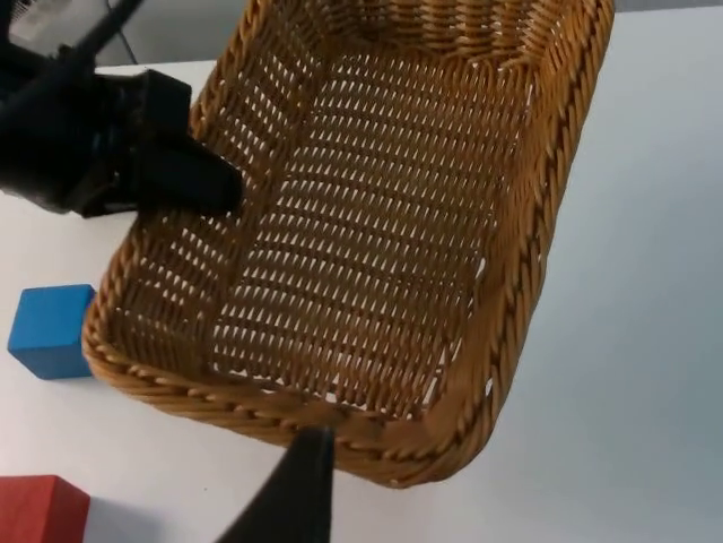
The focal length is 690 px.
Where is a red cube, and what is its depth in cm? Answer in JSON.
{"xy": [41, 509], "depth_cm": 41.3}
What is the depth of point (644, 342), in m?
0.49
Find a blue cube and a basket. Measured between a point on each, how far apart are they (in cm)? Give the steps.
Blue cube: pixel (52, 329), depth ≈ 47.8 cm
Basket: pixel (373, 259), depth ≈ 39.5 cm
Gap across the image ≈ 22.4 cm
Depth gap = 47.8 - 39.5 = 8.3 cm
Straight-line distance = √(gap across the image² + depth gap²) = √(22.4² + 8.3²) = 23.9 cm
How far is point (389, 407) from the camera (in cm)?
34.5
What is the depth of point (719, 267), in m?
0.51
